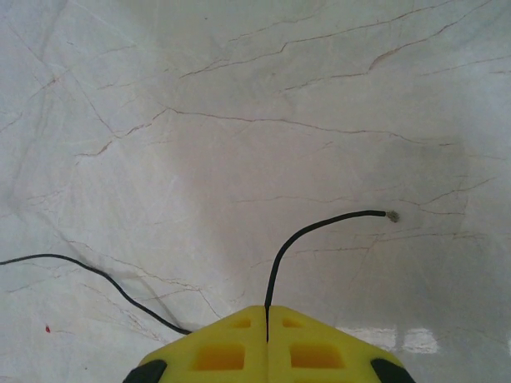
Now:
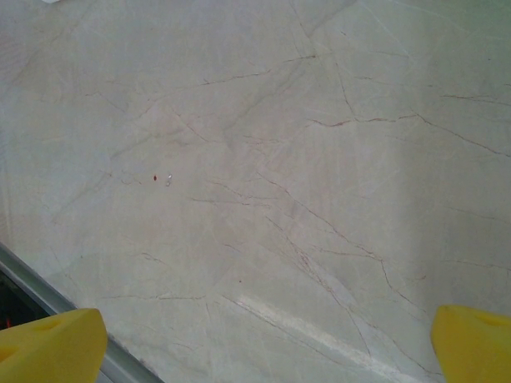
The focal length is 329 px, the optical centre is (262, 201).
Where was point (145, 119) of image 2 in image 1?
out of view
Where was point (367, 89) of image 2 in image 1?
[113, 98]
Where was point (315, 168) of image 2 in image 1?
[102, 208]
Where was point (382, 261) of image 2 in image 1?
[200, 289]
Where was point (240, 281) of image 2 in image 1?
[86, 367]
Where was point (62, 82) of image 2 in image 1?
out of view
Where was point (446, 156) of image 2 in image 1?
[210, 143]
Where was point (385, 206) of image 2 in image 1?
[179, 224]
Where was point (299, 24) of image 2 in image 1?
[28, 49]
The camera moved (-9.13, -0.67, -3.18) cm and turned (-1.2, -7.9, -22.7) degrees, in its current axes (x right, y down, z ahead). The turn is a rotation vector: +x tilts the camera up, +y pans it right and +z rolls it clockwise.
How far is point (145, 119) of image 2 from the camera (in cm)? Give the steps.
Same point in image 1: out of view, so can't triangulate
Estimated depth ≈ 31.6 cm
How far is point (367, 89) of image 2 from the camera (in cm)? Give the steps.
Same point in image 1: (113, 98)
Lens distortion: small
Without the rotation = (113, 98) rotated by (1.2, 7.9, 22.7) degrees = (212, 56)
Disparity in x = 212 - 367 = -155 px
Pixels from centre = 212 - 262 = -50 px
Depth = (focal length * move right - pixels from centre * move ahead) / disparity = (329 * (-9.13) - (-50) * (-3.18)) / (-155) = (-3003.77 - 159) / (-155) = -3162.77 / (-155) = 20.4 cm
